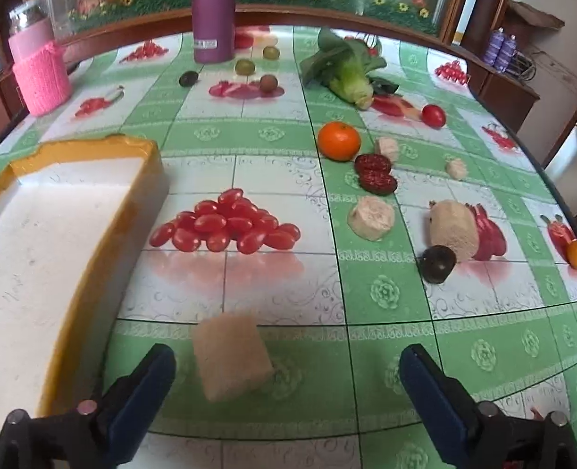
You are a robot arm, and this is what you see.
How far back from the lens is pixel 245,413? Pixel 245,413 sits about 118 millimeters away.
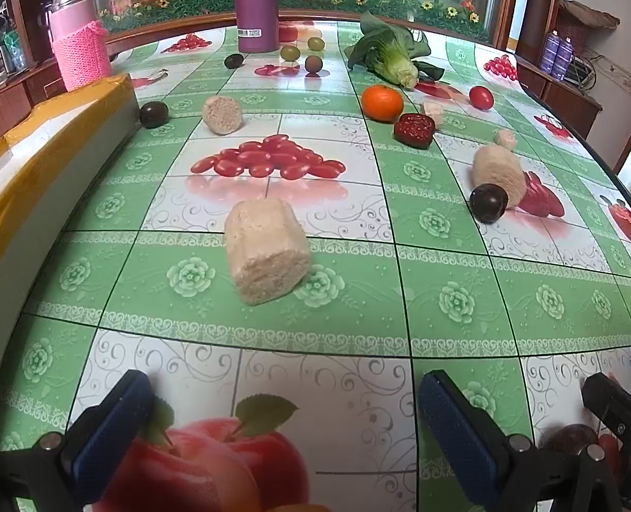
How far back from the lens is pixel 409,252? Pixel 409,252 sits about 157 millimeters away.
